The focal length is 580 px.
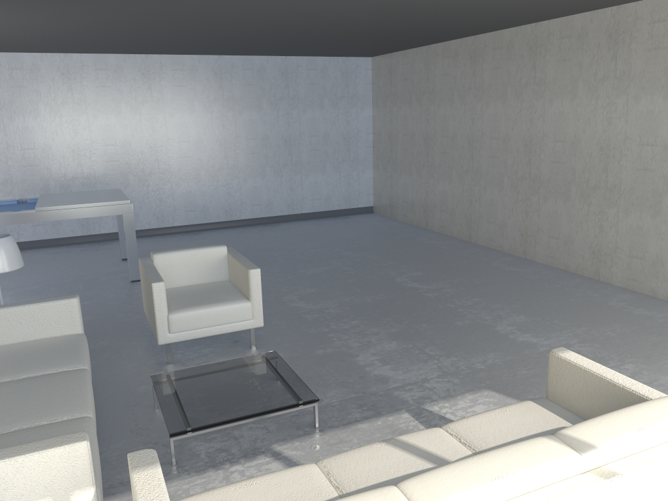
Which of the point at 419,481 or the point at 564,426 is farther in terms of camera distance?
the point at 564,426

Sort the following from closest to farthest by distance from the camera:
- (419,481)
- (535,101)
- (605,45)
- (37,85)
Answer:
(419,481)
(605,45)
(535,101)
(37,85)

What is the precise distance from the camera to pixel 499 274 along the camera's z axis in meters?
5.90

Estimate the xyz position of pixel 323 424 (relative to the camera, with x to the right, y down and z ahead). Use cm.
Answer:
(-6, 95, 316)

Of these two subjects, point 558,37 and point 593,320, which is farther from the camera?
point 558,37

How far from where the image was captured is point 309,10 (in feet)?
15.9

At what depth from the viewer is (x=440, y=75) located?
7.58 m

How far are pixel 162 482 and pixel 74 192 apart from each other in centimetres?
560

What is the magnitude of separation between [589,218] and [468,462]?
4582 mm

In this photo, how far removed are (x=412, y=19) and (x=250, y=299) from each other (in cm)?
322

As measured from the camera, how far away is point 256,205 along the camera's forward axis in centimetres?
889

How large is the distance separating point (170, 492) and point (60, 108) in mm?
6385

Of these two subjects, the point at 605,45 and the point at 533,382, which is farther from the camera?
the point at 605,45

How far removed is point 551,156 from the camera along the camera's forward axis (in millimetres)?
5987

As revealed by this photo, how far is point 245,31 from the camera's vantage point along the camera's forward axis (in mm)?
5990

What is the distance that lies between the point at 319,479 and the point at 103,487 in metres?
1.21

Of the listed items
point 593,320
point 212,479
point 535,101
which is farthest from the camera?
point 535,101

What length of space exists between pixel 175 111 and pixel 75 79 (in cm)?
131

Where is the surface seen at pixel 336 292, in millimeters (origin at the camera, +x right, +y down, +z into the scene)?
(22, 398, 5473)

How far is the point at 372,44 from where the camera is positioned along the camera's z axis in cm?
747

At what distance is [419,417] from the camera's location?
3197mm

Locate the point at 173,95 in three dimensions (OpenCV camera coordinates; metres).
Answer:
(-2.24, -2.16, 8.08)

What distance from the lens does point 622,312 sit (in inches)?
186
